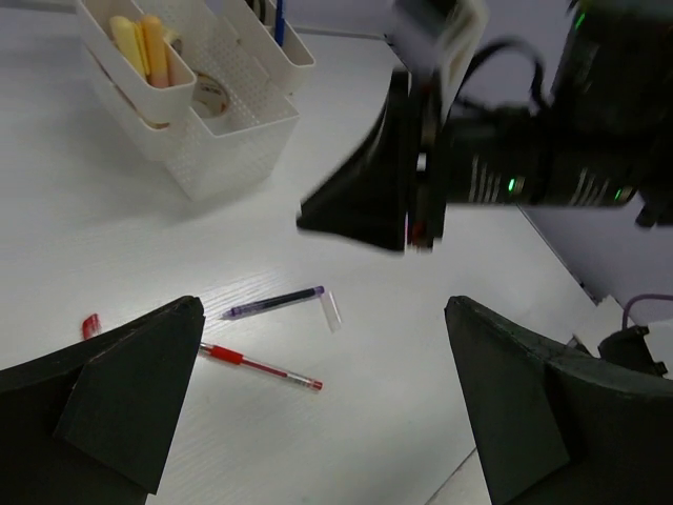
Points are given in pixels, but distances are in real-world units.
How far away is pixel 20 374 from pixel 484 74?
918 mm

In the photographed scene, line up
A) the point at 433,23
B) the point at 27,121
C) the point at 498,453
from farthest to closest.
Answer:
the point at 27,121 → the point at 433,23 → the point at 498,453

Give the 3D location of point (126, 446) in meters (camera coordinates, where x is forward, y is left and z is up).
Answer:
(0.099, 0.052, -0.046)

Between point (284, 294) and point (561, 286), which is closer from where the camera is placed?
point (284, 294)

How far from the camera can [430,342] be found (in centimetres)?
50.1

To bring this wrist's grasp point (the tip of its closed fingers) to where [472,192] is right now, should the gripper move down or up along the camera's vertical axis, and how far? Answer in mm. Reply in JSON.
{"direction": "up", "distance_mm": 54}

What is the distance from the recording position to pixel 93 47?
0.364 metres

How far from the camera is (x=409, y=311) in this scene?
511mm

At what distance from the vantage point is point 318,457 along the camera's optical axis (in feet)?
1.204

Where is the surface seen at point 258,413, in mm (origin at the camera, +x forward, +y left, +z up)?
(362, 72, -137)

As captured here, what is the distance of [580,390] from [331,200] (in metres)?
0.213

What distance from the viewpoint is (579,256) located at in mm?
785

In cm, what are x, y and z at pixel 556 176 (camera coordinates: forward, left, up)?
(22.2, -11.8, 4.5)

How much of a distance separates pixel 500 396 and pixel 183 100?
355 millimetres

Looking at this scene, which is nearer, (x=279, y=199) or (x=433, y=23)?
(x=433, y=23)

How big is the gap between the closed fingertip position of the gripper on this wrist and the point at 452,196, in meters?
0.127

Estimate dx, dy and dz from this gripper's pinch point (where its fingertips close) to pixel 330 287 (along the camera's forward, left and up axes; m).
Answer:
(0.324, 0.004, -0.017)

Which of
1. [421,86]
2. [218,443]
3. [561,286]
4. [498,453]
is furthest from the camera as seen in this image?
[561,286]

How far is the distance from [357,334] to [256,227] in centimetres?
16.5

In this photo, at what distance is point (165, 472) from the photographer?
30.8 centimetres

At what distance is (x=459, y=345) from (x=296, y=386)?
281 millimetres

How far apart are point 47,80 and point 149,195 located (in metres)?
0.175

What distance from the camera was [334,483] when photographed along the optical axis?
36.2 cm

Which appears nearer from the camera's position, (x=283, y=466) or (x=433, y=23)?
(x=433, y=23)

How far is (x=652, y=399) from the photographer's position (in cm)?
5.2

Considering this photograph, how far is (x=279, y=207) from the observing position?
50.0 centimetres

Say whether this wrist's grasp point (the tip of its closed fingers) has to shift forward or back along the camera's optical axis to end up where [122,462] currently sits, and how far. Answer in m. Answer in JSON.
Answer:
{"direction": "back", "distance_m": 0.052}
